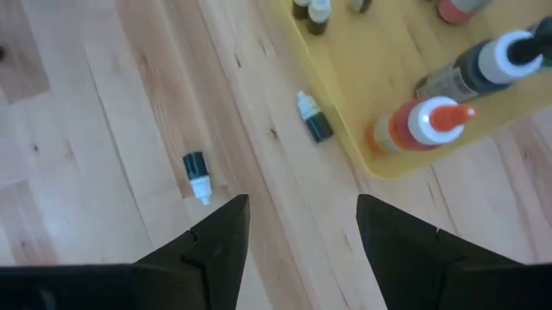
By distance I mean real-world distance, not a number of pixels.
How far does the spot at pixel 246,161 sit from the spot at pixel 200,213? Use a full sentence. The vector from the spot at pixel 200,213 to the spot at pixel 246,161 has a length of 65 millimetres.
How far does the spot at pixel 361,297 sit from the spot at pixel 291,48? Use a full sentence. The vector from the spot at pixel 291,48 to the spot at pixel 361,297 has a length of 239 millimetres.
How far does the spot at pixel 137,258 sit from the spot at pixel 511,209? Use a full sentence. The vector from the spot at pixel 511,209 to the spot at pixel 137,258 has a length of 348 millimetres.
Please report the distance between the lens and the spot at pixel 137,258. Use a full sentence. From the look of it, the spot at pixel 137,258 is 264 millimetres from the camera.
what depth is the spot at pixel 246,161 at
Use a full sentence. Seen from the camera, the spot at pixel 246,161 lies at a depth of 261 millimetres.
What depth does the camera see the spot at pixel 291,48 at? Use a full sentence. The camera's distance to the spot at pixel 291,48 comes out to 262 millimetres.
